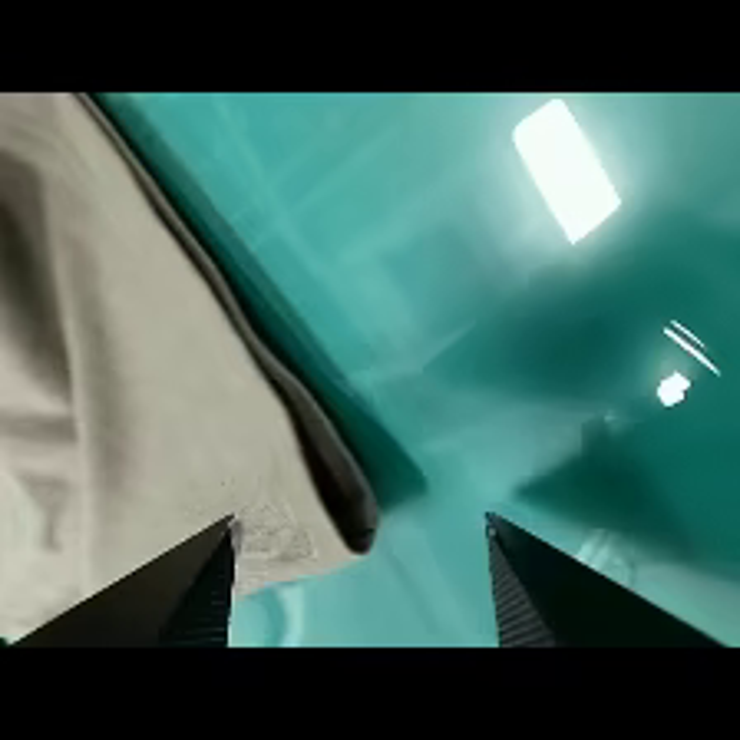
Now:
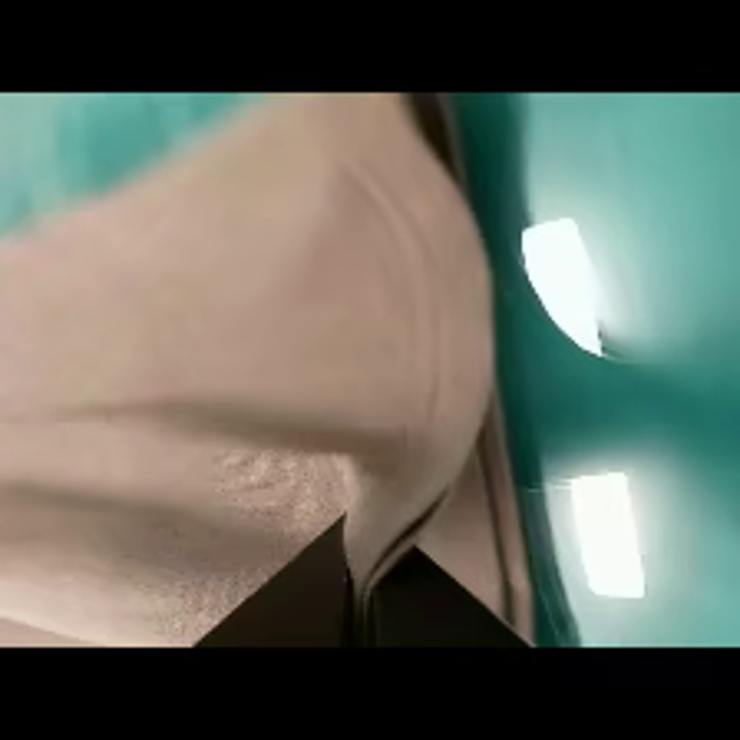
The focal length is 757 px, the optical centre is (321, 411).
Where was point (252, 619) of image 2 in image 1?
on the gripper
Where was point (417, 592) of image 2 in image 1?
on the gripper
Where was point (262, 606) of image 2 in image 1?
on the gripper
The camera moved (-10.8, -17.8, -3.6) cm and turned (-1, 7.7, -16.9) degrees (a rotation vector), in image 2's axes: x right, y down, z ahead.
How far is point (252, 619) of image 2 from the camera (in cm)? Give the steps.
In image 1: it moves with the camera, so can't triangulate
Depth by eye ≈ 13.6 cm
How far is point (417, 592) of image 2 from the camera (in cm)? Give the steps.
In image 1: it moves with the camera, so can't triangulate
Depth by eye ≈ 14.6 cm
